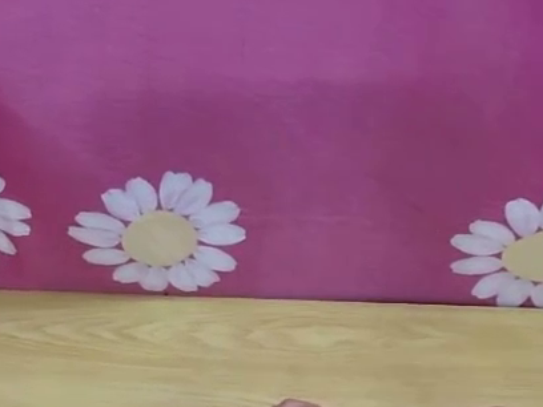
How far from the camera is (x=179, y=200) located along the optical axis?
0.673 metres

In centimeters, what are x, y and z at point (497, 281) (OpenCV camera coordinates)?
(24.3, 9.5, 76.9)

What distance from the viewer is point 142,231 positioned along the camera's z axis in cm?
68.6

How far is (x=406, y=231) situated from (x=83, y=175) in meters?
0.338

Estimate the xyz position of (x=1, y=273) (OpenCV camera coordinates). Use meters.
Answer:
(-0.309, 0.090, 0.732)

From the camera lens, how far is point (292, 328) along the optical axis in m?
0.728

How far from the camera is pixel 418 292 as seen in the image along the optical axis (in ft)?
2.545

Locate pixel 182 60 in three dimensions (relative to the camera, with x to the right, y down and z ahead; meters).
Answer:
(-0.077, -0.136, 0.567)

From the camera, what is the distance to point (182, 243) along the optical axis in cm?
70.4

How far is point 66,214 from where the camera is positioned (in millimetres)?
664

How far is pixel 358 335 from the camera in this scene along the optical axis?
728 millimetres

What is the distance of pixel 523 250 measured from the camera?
0.730 m

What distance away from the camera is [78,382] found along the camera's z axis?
64.4cm
